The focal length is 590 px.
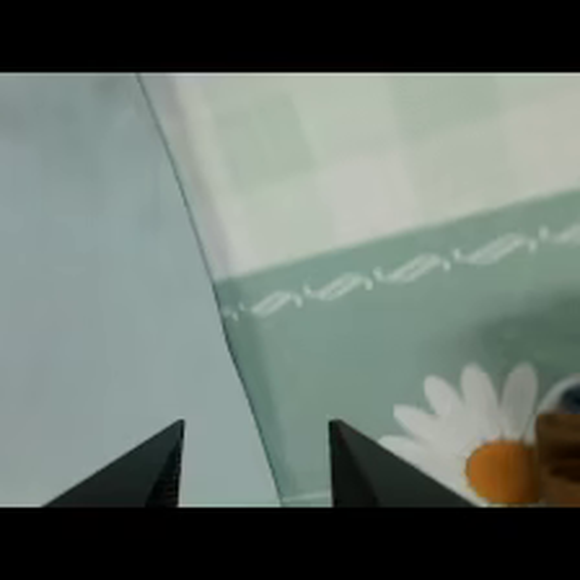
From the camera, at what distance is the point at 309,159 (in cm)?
29.1

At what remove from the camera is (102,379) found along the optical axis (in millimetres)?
369

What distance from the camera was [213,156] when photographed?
30.4 cm

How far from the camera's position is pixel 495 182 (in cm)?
26.8

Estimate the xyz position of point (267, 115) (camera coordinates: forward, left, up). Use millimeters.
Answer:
(290, -8, 101)

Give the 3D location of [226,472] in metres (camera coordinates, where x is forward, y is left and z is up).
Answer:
(0.359, 0.015, -0.091)

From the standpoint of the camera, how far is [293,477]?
0.344m

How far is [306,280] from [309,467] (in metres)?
0.109

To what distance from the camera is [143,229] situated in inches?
12.98

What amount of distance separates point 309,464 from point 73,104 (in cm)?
23.6

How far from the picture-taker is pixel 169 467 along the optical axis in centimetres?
16.8

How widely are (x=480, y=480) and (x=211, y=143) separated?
0.222 m

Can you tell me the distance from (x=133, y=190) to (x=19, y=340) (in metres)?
0.132

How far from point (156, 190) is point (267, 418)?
0.463 feet

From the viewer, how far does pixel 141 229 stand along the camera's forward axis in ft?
1.083

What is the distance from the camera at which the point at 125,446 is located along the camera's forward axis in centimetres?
37.9

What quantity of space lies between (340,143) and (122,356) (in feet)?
0.582

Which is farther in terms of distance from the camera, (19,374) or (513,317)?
(19,374)

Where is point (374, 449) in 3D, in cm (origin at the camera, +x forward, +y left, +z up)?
(16.8, -3.5, -3.6)
